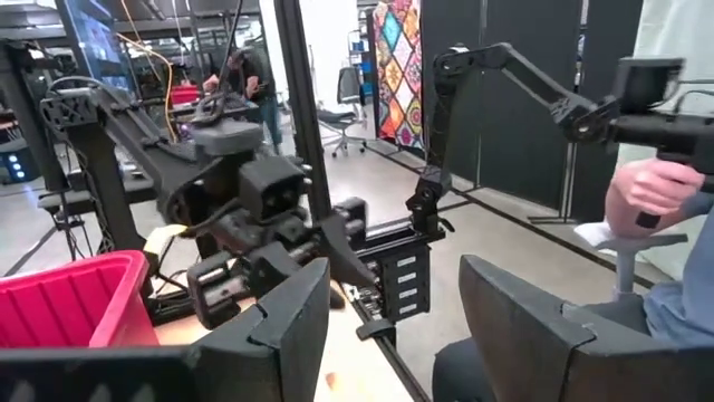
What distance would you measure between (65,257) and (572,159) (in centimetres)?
383.6

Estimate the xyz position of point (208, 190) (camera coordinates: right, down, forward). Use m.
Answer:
(-0.151, -0.014, 0.357)

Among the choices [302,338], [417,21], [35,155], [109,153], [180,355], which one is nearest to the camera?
[180,355]

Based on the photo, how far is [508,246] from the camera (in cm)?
233.1

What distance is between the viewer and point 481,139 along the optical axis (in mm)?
3157

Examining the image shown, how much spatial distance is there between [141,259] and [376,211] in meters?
2.644

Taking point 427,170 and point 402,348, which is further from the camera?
point 402,348

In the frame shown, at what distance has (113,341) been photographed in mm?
335

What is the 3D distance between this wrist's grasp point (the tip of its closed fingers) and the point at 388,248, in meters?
0.688

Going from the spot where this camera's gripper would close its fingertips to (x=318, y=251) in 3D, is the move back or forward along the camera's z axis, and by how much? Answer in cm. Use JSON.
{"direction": "forward", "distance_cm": 22.8}

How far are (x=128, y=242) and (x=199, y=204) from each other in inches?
13.15

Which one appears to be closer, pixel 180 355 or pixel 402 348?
pixel 180 355

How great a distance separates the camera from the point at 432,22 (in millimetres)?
3271

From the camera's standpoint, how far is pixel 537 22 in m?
2.356

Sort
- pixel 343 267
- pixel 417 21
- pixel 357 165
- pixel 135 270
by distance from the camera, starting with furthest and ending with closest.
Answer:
pixel 357 165 > pixel 417 21 > pixel 135 270 > pixel 343 267

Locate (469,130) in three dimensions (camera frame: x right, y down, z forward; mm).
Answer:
(986, -673, 3255)

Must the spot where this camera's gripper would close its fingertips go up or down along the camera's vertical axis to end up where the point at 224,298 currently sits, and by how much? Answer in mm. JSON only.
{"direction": "down", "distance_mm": 58}

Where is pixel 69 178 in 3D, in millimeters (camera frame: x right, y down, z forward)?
(-814, -74, 1002)

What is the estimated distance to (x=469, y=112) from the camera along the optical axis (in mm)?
3185

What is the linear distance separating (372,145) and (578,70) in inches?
119.54

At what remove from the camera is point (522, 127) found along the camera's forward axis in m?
2.712

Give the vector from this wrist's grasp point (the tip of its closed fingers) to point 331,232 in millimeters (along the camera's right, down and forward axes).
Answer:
(-36, 7, 227)

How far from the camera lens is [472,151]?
3.306m

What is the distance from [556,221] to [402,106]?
2213 mm

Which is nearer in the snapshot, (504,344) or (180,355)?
(180,355)

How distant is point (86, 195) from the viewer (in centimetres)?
100.9

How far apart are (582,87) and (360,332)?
2291mm
